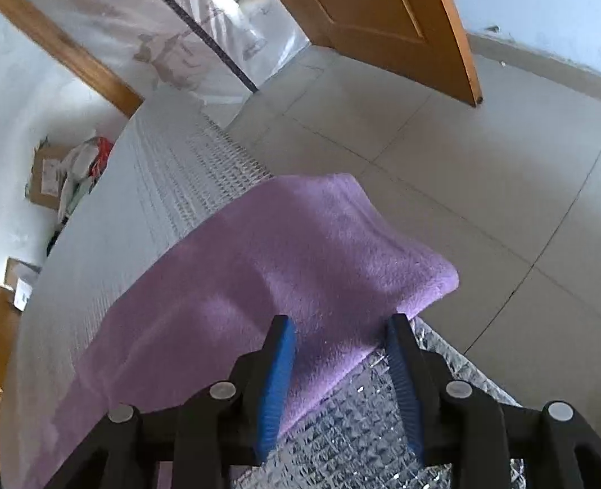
Of the two, pixel [291, 232] and pixel [576, 477], the one nearest the camera is pixel [576, 477].
Looking at pixel [528, 377] and pixel [338, 111], the one further back is pixel [338, 111].
Between pixel [429, 378] and pixel [538, 296], the nearer to the camera turns out to be pixel [429, 378].
In the real scene, pixel [538, 296] and pixel [338, 111] are separated by 94 cm, point to point.
The camera is separated from pixel [399, 198] by 93 cm.
In the real scene, pixel [429, 378] and pixel [528, 377] are separated by 70 cm, point to point.
The real-world distance between pixel [576, 477] and pixel [399, 198] is approximately 93 cm.
